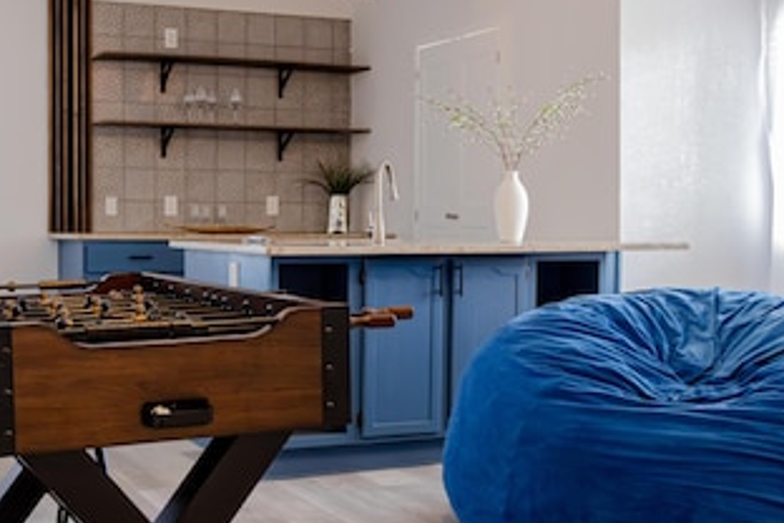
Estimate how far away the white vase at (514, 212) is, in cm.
482.8
